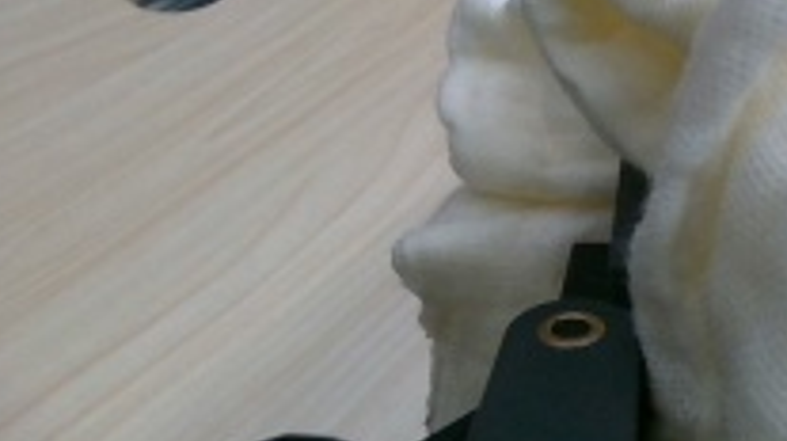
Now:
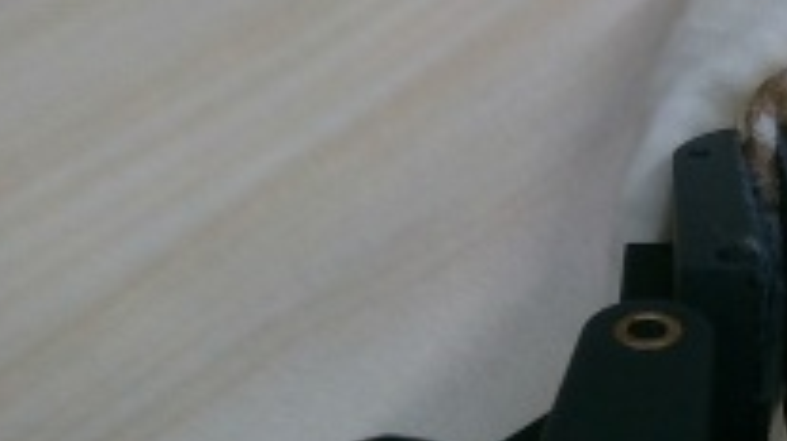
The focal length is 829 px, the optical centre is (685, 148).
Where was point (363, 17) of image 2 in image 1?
[317, 375]
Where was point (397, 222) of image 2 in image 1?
out of view
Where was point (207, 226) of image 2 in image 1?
out of view
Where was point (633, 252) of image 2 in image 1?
on the gripper
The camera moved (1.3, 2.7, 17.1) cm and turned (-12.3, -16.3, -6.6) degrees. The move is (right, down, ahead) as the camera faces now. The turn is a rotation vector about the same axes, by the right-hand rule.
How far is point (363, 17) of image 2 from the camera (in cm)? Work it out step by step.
Match in image 1: (317, 375)
Lens distortion: small
Without the rotation = (317, 375) rotated by (12.3, 16.3, 6.6) degrees = (569, 155)
Parallax in x = 569 - 363 = 206 px
Pixels from centre = 569 - 685 = -116 px
Depth = (focal length * move right - pixels from centre * move ahead) / parallax = (829 * 1.3 - (-116) * 17.1) / 206 = (1077.7 - (-1983.6)) / 206 = 3061.3 / 206 = 14.9 cm
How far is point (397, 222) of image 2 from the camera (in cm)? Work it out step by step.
Match in image 1: out of view, so can't triangulate
Depth: about 13.0 cm
